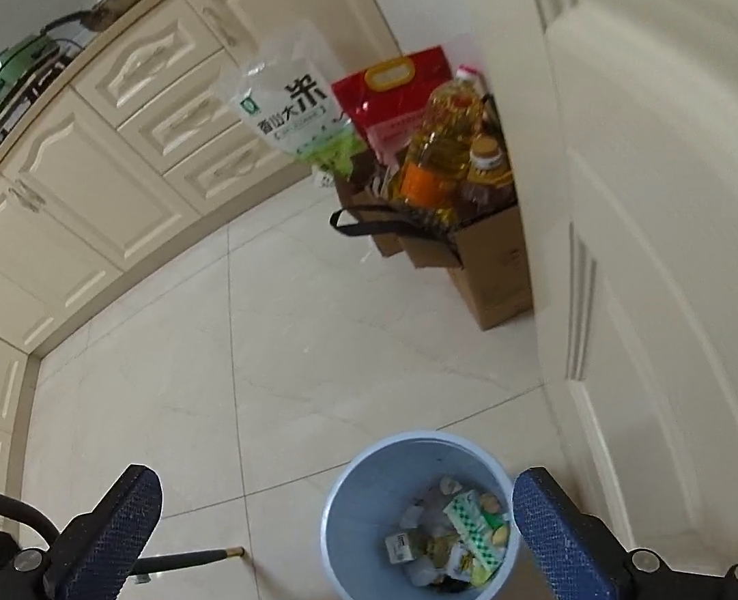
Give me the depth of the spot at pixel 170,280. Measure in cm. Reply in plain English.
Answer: It's 135.0 cm away.
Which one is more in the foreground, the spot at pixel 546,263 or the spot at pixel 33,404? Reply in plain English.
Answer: Looks like the spot at pixel 546,263.
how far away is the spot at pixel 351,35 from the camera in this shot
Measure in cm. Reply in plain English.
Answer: Its depth is about 98.3 cm.
